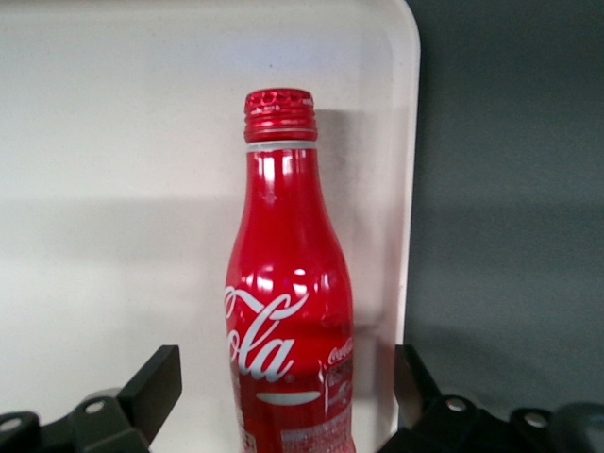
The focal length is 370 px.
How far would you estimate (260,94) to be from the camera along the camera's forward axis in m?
0.14

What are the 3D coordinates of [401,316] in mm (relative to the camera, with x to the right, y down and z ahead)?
(47, 44, 180)

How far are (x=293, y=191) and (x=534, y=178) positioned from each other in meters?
0.12

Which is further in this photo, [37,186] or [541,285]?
[37,186]

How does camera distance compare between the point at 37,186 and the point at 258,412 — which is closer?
the point at 258,412

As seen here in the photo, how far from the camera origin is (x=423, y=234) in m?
0.18

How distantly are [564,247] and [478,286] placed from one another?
4.3 cm

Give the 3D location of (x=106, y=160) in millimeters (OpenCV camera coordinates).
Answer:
(-107, -35, 192)

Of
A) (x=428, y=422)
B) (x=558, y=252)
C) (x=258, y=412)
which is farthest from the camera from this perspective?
(x=558, y=252)

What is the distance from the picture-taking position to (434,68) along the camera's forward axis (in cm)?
16.8

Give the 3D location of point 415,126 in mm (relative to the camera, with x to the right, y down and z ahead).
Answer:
(52, -47, 172)

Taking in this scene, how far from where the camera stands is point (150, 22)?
0.18 metres

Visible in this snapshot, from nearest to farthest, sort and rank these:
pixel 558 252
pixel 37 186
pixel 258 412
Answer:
pixel 258 412 < pixel 558 252 < pixel 37 186

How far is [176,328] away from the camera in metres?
0.20

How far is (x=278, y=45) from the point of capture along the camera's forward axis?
0.576 ft

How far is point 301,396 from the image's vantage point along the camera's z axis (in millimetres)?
141

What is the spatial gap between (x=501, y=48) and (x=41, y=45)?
0.751 feet

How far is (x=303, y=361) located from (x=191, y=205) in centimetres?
10.0

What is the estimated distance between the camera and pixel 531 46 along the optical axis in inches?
6.37

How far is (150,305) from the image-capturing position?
200mm

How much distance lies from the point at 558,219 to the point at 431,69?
9.2 centimetres

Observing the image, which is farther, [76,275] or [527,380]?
[76,275]

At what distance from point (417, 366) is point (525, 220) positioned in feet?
0.32
